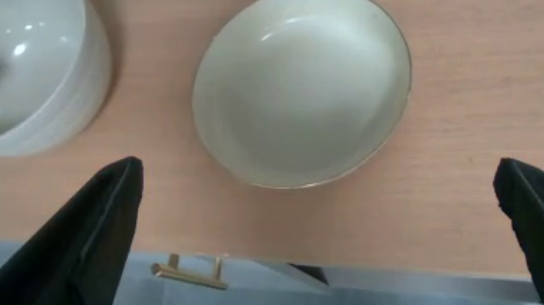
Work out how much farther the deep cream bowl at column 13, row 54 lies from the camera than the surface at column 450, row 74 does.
104 millimeters.
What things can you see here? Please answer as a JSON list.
["shallow cream bowl", "white bowl", "wooden surface", "gold-coloured handle", "black gripper fingers"]
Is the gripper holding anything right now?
No, its fingers are open and nothing is held between them.
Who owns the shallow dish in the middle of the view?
I can't tell from the photo who owns it.
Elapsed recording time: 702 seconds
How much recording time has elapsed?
The elapsed recording time is 702 seconds.
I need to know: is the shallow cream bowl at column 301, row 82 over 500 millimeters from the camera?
No.
